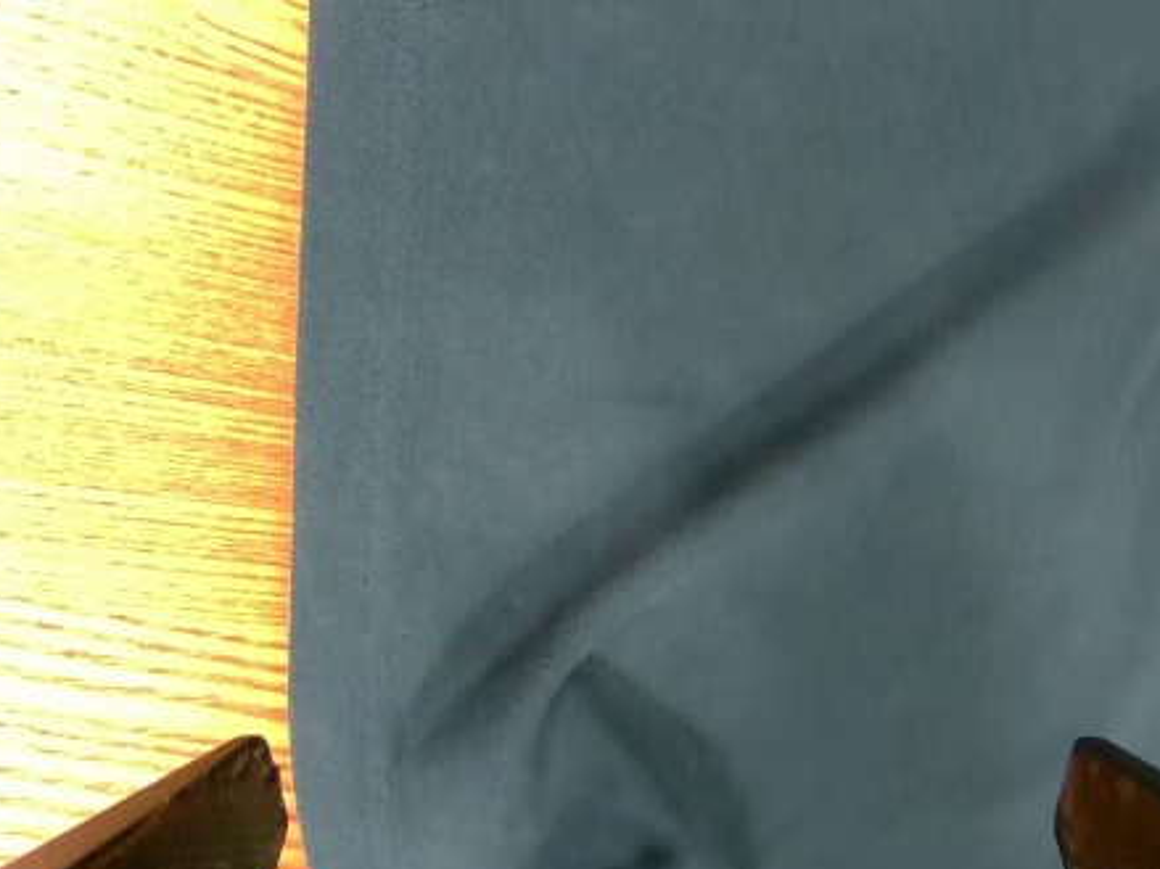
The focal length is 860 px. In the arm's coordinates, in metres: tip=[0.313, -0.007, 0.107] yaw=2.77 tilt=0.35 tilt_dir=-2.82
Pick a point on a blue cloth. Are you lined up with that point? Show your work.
Blue cloth: pixel (907, 434)
Going straight down, the gripper lands at: (537, 503)
Error right in the picture ≈ 0.101 m
Error up in the picture ≈ 0.013 m
Picture right, in the arm's axes = (cos(yaw), sin(yaw)) = (cos(2.77), sin(2.77)) = (-0.932, 0.363)
Picture up, in the arm's axes = (-sin(yaw), cos(yaw)) = (-0.363, -0.932)
Move = error right × picture right + error up × picture up = 0.101 × (-0.932, 0.363) + 0.013 × (-0.363, -0.932) = (-0.099, 0.025) m
Goal = tip + move = (0.313, -0.007) + (-0.099, 0.025) = (0.214, 0.018) m
Length of the move = √((-0.099)² + 0.025²) = 0.102 m
Lined up (within 0.02 m)? 0.102 ≥ 0.02, so no
